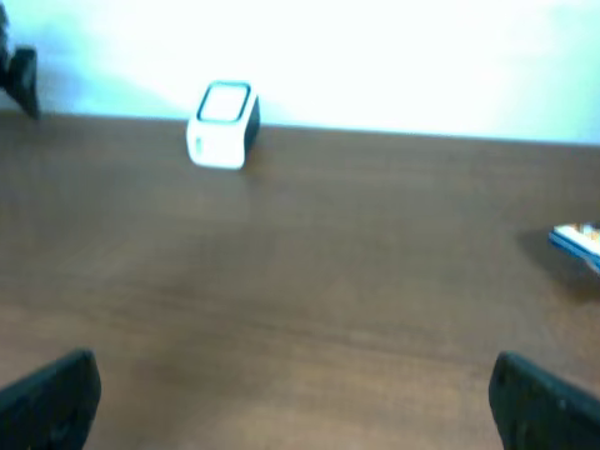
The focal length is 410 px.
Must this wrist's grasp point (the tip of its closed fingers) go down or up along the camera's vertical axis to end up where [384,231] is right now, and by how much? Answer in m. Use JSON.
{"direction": "up", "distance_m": 0.026}

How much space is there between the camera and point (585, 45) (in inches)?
21.34

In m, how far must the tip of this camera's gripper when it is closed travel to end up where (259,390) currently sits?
0.29

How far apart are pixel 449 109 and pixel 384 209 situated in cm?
22.7

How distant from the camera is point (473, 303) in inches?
16.59

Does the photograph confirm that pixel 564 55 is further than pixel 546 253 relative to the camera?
Yes

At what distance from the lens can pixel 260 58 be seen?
0.64 metres

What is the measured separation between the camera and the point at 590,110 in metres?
0.60

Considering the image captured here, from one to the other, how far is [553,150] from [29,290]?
0.74 metres

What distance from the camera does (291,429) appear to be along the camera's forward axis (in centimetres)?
33.6

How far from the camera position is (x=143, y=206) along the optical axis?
1.835 feet

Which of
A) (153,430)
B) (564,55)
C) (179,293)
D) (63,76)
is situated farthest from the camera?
(63,76)

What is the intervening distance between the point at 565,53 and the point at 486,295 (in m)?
0.37

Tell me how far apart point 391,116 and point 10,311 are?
588mm

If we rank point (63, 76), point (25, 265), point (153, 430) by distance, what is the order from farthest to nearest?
1. point (63, 76)
2. point (25, 265)
3. point (153, 430)

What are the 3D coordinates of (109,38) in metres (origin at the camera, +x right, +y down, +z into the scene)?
(-0.321, -0.315, 0.671)

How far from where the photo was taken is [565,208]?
1.717 feet

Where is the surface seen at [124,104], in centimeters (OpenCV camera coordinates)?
(-33.0, -22.7, 75.2)

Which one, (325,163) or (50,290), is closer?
(50,290)

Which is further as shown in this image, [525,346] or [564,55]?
[564,55]

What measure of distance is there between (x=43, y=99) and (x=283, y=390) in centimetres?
75.6

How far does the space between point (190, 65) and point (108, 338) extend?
0.47 meters

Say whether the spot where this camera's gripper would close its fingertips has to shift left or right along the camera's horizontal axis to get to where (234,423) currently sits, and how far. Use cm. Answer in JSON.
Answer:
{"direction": "left", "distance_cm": 5.4}

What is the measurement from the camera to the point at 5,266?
19.06 inches

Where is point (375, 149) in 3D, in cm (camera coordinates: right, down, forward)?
(11.9, -12.0, 64.3)

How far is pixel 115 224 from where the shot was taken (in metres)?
0.54

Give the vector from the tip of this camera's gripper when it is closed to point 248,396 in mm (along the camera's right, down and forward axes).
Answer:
(-44, 118, 263)
